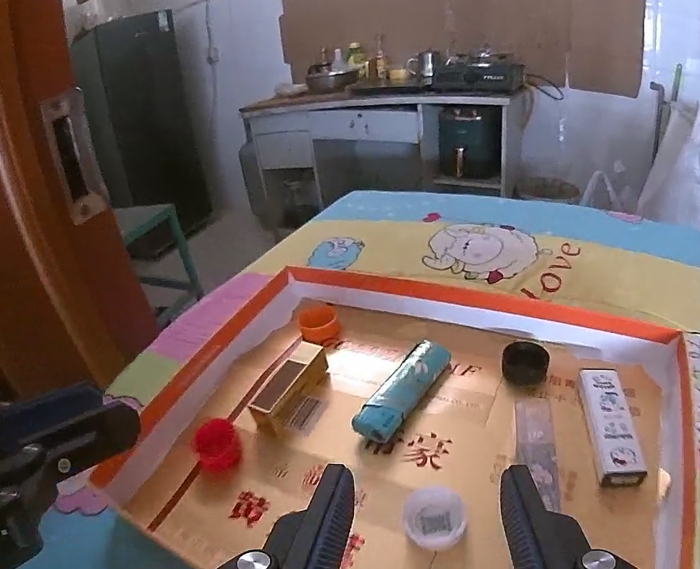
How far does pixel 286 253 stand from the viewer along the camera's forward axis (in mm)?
471

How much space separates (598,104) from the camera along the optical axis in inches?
64.80

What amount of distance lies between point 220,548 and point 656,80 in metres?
2.161

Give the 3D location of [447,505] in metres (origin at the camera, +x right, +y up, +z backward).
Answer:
(0.042, -0.100, -0.181)

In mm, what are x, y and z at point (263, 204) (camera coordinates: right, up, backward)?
(-477, 439, -2382)

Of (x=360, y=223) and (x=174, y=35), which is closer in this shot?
(x=360, y=223)

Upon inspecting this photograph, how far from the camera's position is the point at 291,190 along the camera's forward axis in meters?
2.197

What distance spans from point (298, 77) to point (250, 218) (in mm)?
911

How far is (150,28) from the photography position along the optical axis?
2134mm

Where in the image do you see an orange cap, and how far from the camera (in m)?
[318,323], 0.336 m

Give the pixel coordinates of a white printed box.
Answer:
(611, 438)

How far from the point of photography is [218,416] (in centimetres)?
27.2

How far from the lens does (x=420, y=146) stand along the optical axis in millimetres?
1689

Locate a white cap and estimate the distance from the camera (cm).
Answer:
(433, 517), 18.0 cm

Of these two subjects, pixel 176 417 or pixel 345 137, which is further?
pixel 345 137

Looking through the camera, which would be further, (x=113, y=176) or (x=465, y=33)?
(x=113, y=176)

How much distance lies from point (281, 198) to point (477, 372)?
2.090 m

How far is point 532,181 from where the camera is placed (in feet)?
6.247

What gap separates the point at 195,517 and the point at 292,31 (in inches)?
98.52

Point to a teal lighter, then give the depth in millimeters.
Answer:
(401,396), 244 millimeters

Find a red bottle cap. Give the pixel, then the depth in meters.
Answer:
(216, 443), 0.242 meters

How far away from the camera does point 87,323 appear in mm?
317

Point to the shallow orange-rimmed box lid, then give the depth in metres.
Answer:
(685, 416), 0.175 metres
